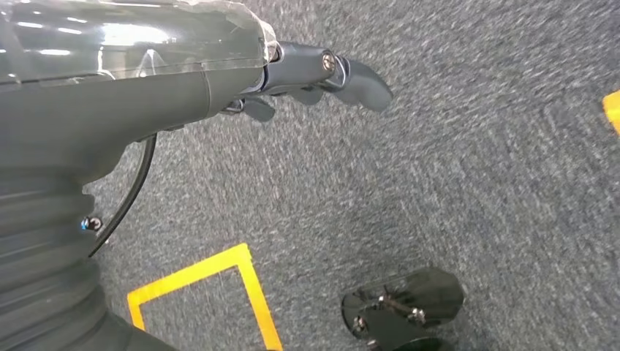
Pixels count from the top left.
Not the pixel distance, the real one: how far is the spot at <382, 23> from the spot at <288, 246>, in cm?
Measured point to point, the spot at <382, 23> and the spot at <288, 246> are 34 cm apart.
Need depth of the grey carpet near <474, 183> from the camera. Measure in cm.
The grey carpet near <474, 183> sits 38 cm from the camera.
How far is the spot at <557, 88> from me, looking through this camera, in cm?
The range from the camera to the spot at <557, 88> is 35 cm.
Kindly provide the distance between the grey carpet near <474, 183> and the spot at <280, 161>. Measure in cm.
distance from the grey carpet near <474, 183> to the spot at <280, 161> is roughly 26 cm
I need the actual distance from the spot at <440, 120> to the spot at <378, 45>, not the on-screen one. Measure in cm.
The segment joining the spot at <440, 120> and the spot at <378, 45> has a length of 14 cm.
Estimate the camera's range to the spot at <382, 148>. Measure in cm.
The spot at <382, 148> has a depth from the camera of 42 cm.
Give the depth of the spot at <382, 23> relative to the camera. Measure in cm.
The camera sees the spot at <382, 23> at a depth of 43 cm.
